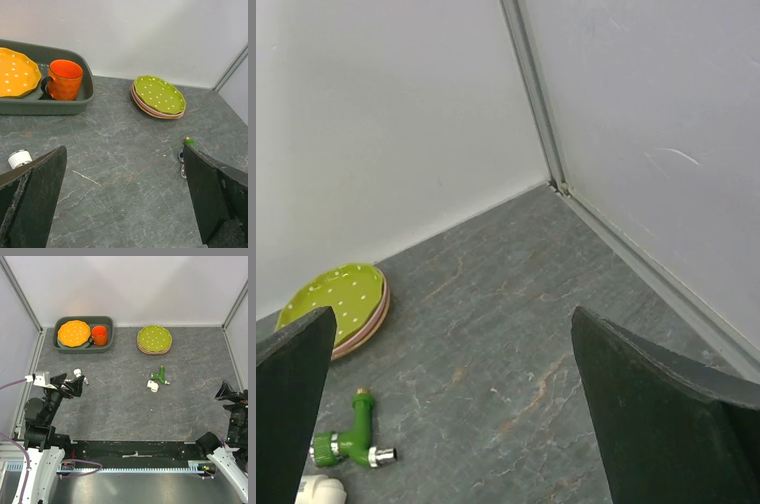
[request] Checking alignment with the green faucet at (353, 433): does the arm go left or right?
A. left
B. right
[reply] A
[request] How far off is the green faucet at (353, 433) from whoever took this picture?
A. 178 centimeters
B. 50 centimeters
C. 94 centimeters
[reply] B
